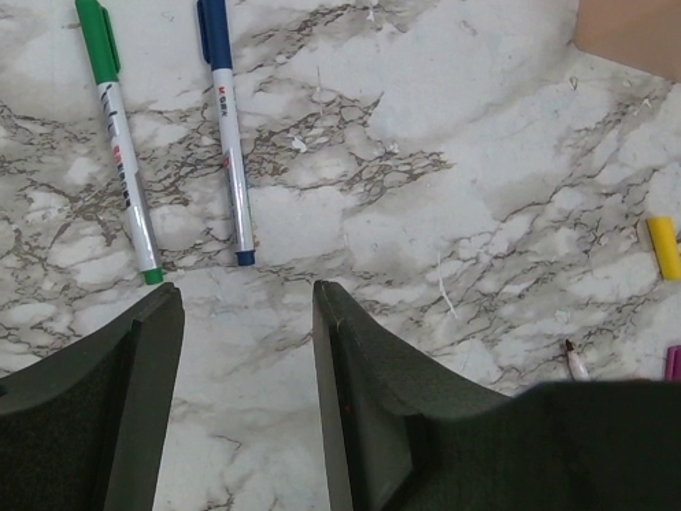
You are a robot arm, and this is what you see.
Prompt: To bring the yellow cap @ x=661, y=229 within the gripper's grasp, should the gripper travel toward the camera image's right side?
Response: Yes.

Prompt: To make the yellow cap @ x=661, y=229 bump the green-capped pen @ x=92, y=14 by a sideways shove, should the shove go rightward or leftward, as the camera sees it?
Response: Leftward.

Prompt: With the camera turning leftward, would whatever is at the centre of the current view leave the shot later or earlier than the blue-capped pen @ x=210, y=6?
Response: Earlier.

Prompt: After a horizontal flip of the picture, which one should I tell a viewer is the rightmost, the green-capped pen @ x=92, y=14 or the blue-capped pen @ x=210, y=6?
Response: The green-capped pen.

